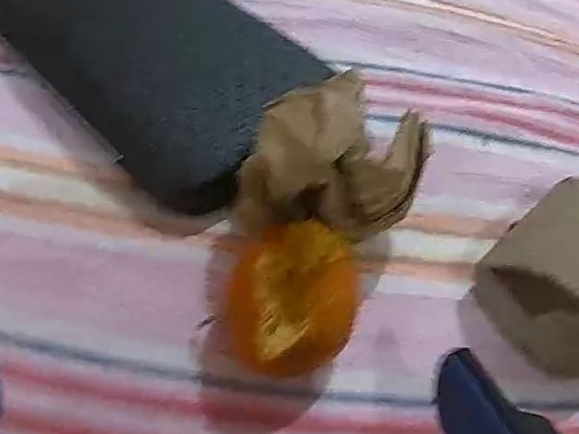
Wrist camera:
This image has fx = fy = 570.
Q1. The orange peel at <293, 304>: how wide?
A1. 3.3 centimeters.

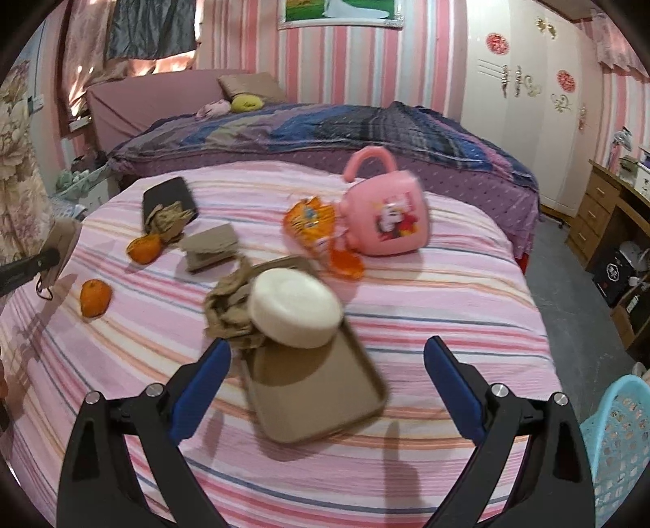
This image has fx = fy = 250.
Q2. The white round lid at <297, 306>: how wide?
A2. 5.7 centimeters.

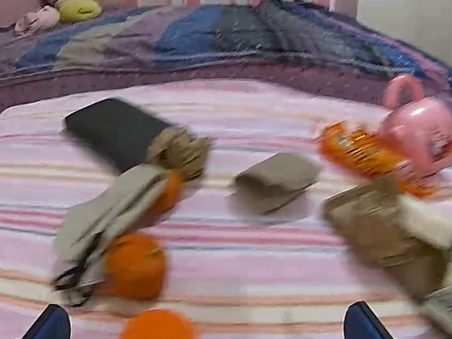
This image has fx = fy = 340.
Q3. The mandarin at <133, 265>: how wide?
A3. 3.6 centimeters.

